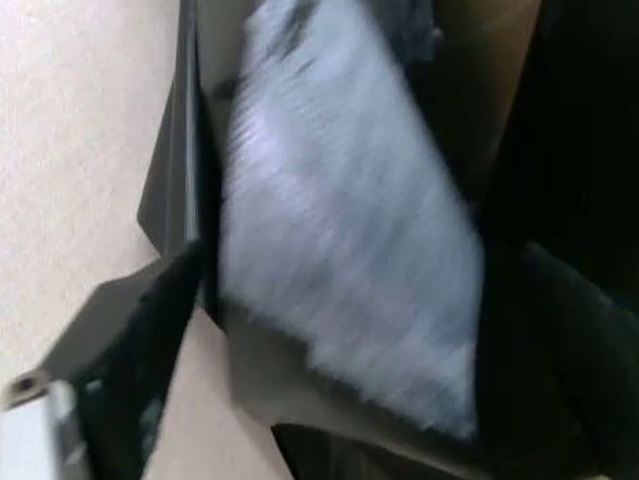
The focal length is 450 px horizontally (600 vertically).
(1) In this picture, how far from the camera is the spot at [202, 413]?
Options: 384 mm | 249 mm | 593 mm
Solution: 249 mm
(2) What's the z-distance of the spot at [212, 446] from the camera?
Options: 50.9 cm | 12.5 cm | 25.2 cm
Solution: 25.2 cm
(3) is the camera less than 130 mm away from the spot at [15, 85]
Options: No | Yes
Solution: No
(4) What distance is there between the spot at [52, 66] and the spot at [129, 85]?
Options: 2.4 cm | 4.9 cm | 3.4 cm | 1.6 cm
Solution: 3.4 cm
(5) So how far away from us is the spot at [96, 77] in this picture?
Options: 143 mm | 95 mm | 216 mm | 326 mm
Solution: 216 mm
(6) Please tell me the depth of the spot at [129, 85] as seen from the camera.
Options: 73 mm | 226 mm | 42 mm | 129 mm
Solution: 226 mm
